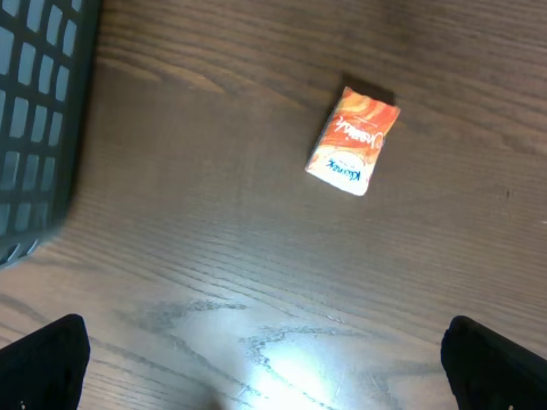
What depth would a depth sensor at the camera report for the surface at (319, 339) (meters)?
=> 0.327 m
How much distance separates the camera from the table seen at (466, 251) (meters)?
=> 0.316 m
Depth reading at the orange packet seen at (352, 140) (meters)?
=> 0.287 m
